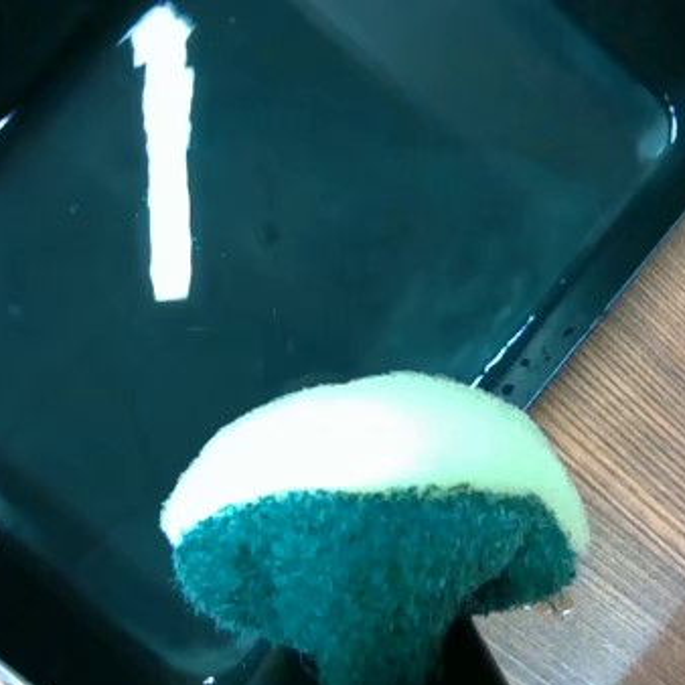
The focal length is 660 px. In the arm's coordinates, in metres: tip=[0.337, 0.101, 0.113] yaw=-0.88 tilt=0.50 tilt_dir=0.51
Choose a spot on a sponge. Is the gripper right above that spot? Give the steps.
Sponge: pixel (373, 513)
Spot straight below the gripper: (342, 481)
Error right in the picture ≈ -0.004 m
Error up in the picture ≈ 0.019 m (as if seen from straight overhead; perspective puts the point's pixel below the landing spot)
Picture right, in the arm's axes = (cos(yaw), sin(yaw)) = (cos(-0.88), sin(-0.88)) = (0.637, -0.771)
Picture up, in the arm's axes = (-sin(yaw), cos(yaw)) = (0.771, 0.637)
Move = error right × picture right + error up × picture up = -0.004 × (0.637, -0.771) + 0.019 × (0.771, 0.637) = (0.012, 0.015) m
Target = tip + move = (0.337, 0.101) + (0.012, 0.015) = (0.349, 0.116) m
Distance to move = √(0.012² + 0.015²) = 0.019 m
Lined up (within 0.02 m)? 0.019 < 0.02, so yes
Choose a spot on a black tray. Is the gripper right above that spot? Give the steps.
Black tray: pixel (454, 153)
Spot straight below the gripper: (342, 481)
Error right in the picture ≈ 0.036 m
Error up in the picture ≈ 0.110 m
Picture right, in the arm's axes = (cos(yaw), sin(yaw)) = (cos(-0.88), sin(-0.88)) = (0.637, -0.771)
Picture up, in the arm's axes = (-sin(yaw), cos(yaw)) = (0.771, 0.637)
Move = error right × picture right + error up × picture up = 0.036 × (0.637, -0.771) + 0.110 × (0.771, 0.637) = (0.108, 0.042) m
Target = tip + move = (0.337, 0.101) + (0.108, 0.042) = (0.445, 0.143) m
Distance to move = √(0.108² + 0.042²) = 0.116 m
Lined up (within 0.02 m)? 0.116 ≥ 0.02, so no
